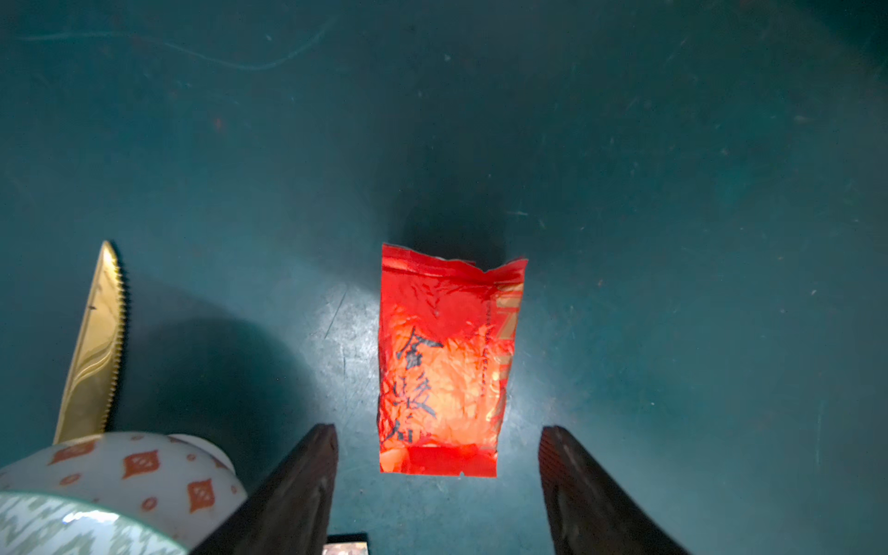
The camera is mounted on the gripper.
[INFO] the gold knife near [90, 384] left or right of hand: left
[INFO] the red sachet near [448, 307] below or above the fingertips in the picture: above
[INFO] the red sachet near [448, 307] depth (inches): 4
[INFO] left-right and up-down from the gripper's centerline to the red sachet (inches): 0 right / 1 up
